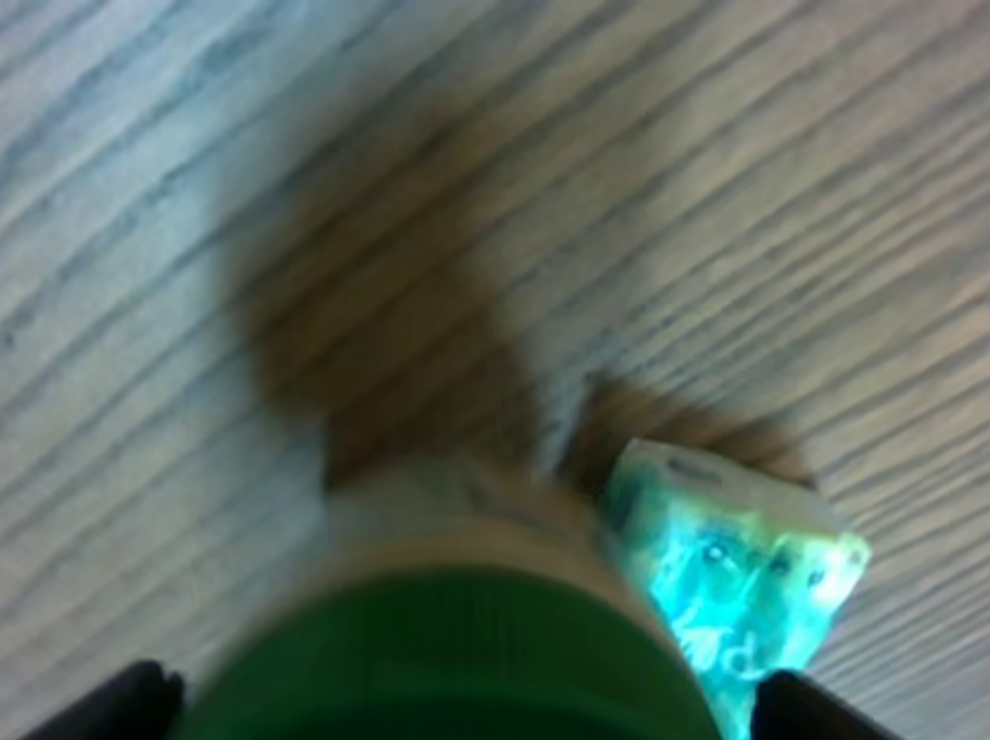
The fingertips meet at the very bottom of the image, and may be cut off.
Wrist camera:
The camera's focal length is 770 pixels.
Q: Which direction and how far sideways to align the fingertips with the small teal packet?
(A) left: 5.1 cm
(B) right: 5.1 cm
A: B
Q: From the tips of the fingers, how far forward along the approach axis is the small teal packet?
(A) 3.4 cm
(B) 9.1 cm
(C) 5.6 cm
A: C
